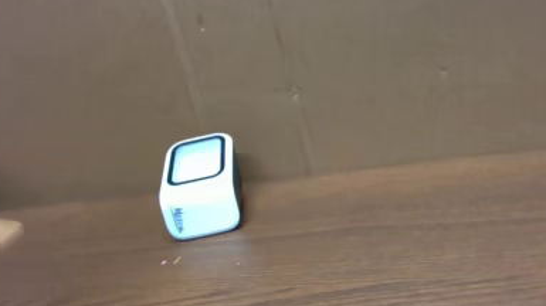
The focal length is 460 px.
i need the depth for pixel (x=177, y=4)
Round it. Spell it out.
Sixty-two centimetres.
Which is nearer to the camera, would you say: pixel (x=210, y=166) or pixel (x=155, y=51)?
Pixel (x=210, y=166).
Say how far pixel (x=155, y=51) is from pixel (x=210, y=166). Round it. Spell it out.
Twenty centimetres.
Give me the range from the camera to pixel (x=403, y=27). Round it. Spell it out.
Fifty-five centimetres.
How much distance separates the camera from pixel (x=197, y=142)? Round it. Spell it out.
Sixty-one centimetres.
